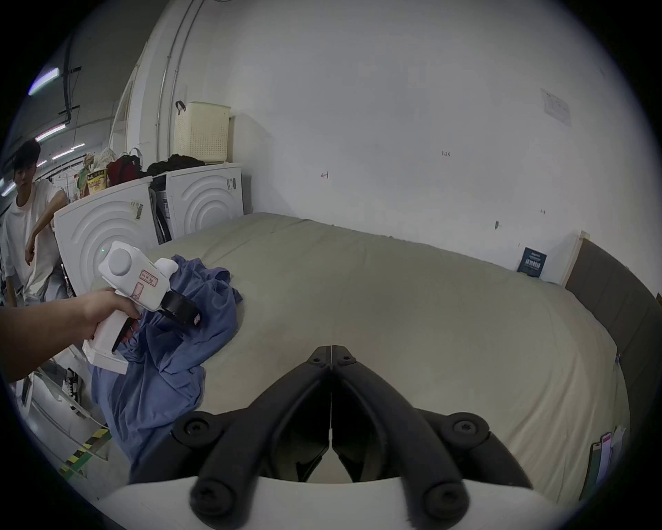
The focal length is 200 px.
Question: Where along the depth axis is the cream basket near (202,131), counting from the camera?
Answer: About 37.1 inches

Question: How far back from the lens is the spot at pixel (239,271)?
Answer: About 21.8 inches

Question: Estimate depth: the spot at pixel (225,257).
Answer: About 24.5 inches

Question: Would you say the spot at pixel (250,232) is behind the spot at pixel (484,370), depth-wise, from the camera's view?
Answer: Yes

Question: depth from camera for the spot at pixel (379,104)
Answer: About 30.5 inches

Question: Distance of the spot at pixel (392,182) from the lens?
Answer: About 36.5 inches

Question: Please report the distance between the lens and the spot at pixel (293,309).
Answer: About 16.9 inches

